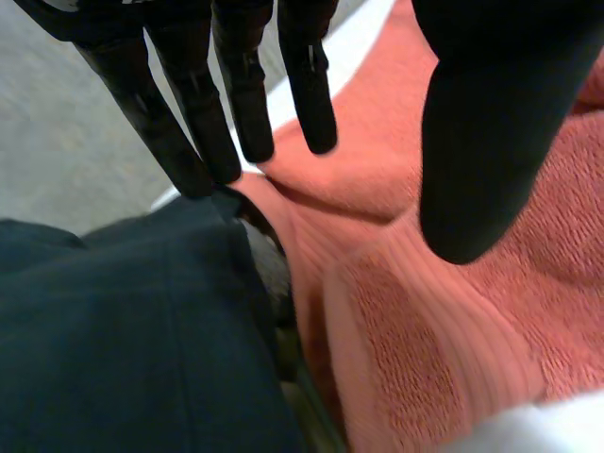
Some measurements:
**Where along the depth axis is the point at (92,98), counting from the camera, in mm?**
496 millimetres

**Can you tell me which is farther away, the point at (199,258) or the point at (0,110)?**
the point at (0,110)

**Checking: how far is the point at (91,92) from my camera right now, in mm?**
493 millimetres

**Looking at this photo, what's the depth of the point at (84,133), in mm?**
505 millimetres

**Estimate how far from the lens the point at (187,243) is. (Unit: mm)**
175 millimetres

